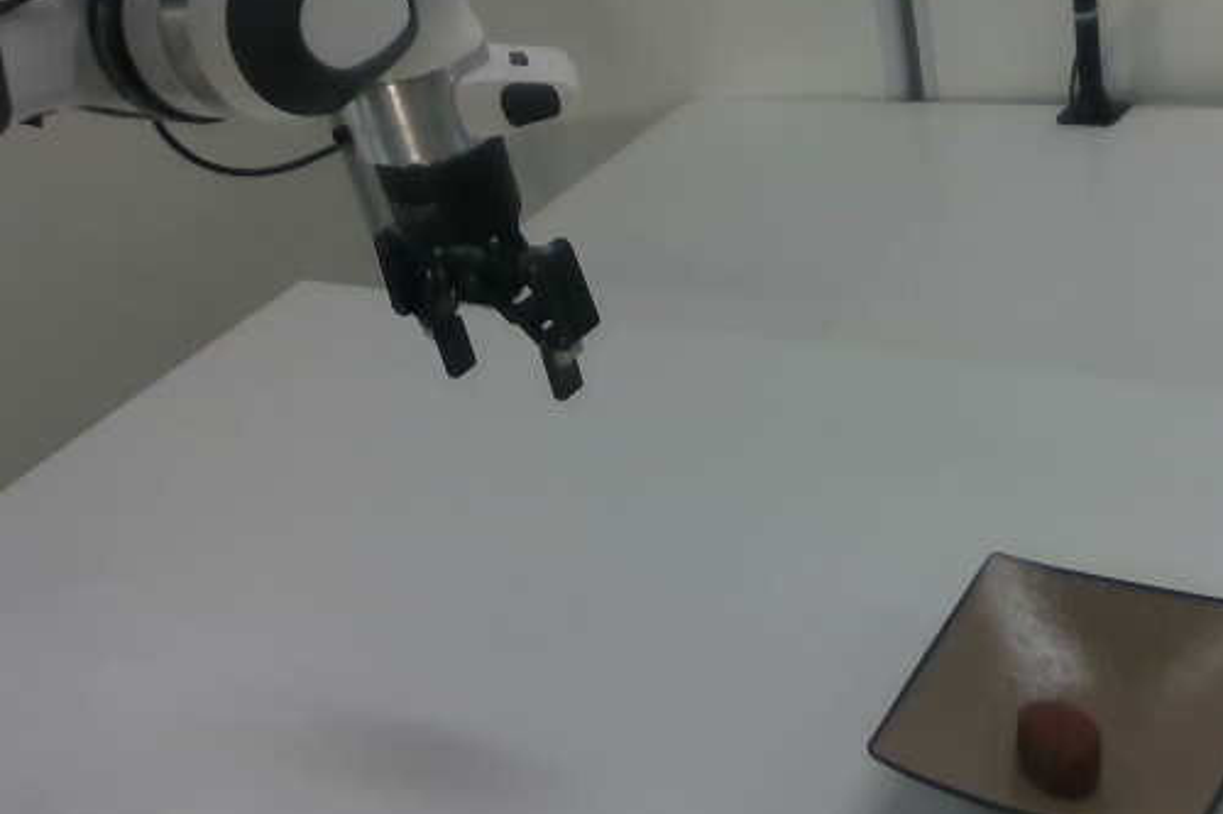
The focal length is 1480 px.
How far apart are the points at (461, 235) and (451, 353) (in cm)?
12.6
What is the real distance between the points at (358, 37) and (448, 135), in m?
0.099
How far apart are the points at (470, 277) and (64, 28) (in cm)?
25.0
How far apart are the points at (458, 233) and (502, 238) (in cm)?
2.7
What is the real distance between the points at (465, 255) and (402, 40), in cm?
16.0
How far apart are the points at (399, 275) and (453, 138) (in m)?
0.142
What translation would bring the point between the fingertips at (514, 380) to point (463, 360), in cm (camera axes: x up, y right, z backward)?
1.3, -3.7, -2.0
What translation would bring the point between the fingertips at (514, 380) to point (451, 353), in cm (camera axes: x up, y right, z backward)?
1.8, -4.3, -1.0
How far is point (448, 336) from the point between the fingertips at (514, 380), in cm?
5.2
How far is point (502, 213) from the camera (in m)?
0.860
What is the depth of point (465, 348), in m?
0.966
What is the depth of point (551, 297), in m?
0.860
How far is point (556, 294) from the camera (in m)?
0.860
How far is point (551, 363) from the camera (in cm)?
89.9
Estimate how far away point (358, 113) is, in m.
0.810
